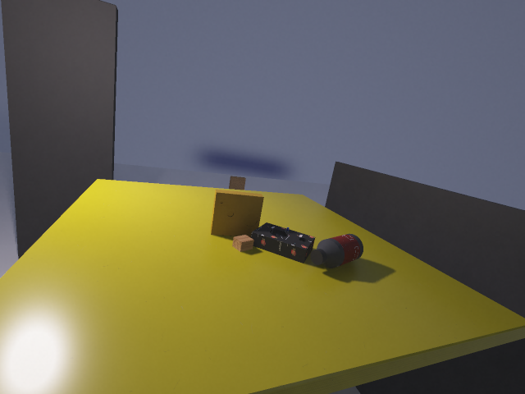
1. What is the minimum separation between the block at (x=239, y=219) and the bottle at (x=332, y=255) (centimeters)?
14.8
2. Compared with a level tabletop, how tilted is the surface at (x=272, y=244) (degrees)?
89
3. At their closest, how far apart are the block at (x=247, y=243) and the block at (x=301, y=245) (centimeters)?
0.7
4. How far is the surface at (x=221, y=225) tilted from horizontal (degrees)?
90
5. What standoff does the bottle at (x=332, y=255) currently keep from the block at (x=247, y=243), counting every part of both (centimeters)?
12.3
